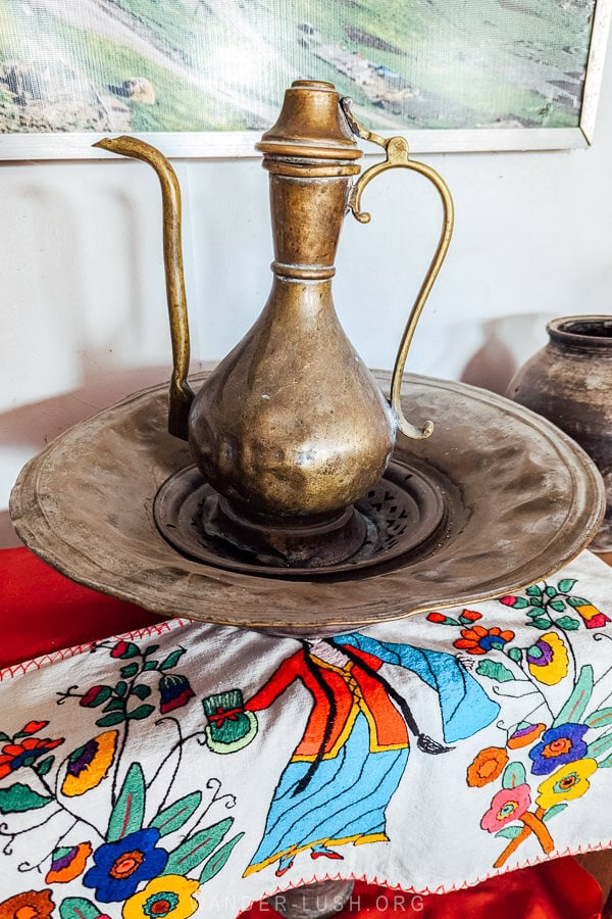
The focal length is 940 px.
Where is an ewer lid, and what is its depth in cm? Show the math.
Position in the image: (310, 125)
Edges: (276, 122), (350, 130)
Apparent size = sqrt((350 - 276)^2 + (130 - 122)^2) = 74 px
Actual size ≈ 4.6 cm
Depth = focal length * actual size / apparent size = 940 * 4.6 / 74 = 58.4 cm
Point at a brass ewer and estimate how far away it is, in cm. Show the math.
Position in the image: (293, 353)
Edges: (281, 562), (305, 80)
Apparent size = sqrt((305 - 281)^2 + (562 - 80)^2) = 483 px
Actual size ≈ 32.1 cm
Depth = focal length * actual size / apparent size = 940 * 32.1 / 483 = 62.5 cm
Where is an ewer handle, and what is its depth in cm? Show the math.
Position in the image: (436, 263)
Edges: (347, 98), (420, 438)
Apparent size = sqrt((420 - 347)^2 + (438 - 98)^2) = 348 px
Actual size ≈ 23.9 cm
Depth = focal length * actual size / apparent size = 940 * 23.9 / 348 = 64.6 cm
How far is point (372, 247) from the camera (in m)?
0.97
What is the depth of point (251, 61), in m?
0.83
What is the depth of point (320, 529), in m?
0.68
